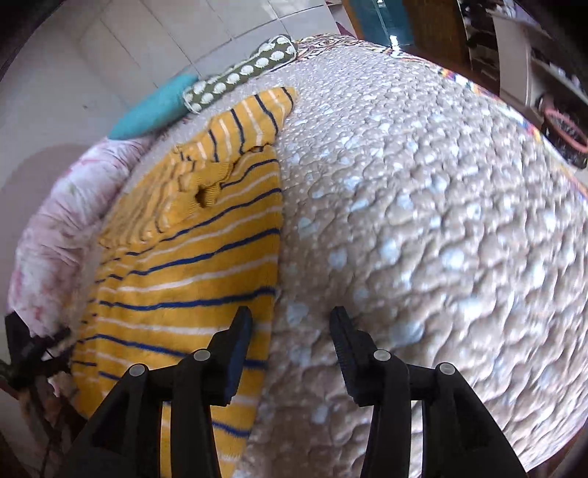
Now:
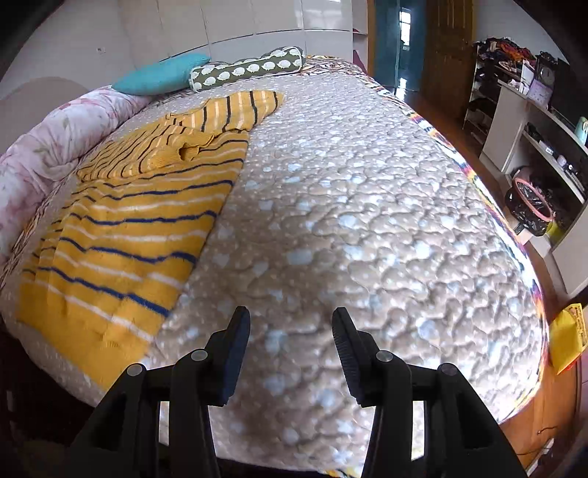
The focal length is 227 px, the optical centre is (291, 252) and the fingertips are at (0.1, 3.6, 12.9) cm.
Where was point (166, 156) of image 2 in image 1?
[183, 207]
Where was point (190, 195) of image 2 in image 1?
[228, 259]
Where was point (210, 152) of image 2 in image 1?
[235, 187]
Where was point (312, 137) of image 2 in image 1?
[355, 131]
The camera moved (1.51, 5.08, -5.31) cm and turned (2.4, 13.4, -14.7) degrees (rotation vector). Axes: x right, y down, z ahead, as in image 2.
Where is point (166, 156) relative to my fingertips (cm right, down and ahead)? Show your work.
In image 1: (183, 207)
Lens distortion: too large to triangulate
Estimated depth ≈ 25.3 cm
Right of the camera ≈ -16.8 cm
Down from the camera ≈ -13.0 cm
From the fingertips = (right, down, depth) − fingertips = (-16.8, -13.0, 25.3) − (0.1, 3.6, 12.9) = (-16.9, -16.6, 12.4) cm
Between the fingers? no
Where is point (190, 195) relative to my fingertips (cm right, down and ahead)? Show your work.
In image 1: (228, 259)
Lens distortion: too large to triangulate
Estimated depth ≈ 20.3 cm
Right of the camera ≈ -10.0 cm
Down from the camera ≈ -5.7 cm
From the fingertips = (right, down, depth) − fingertips = (-10.0, -5.7, 20.3) − (0.1, 3.6, 12.9) = (-10.1, -9.3, 7.4) cm
Between the fingers? no
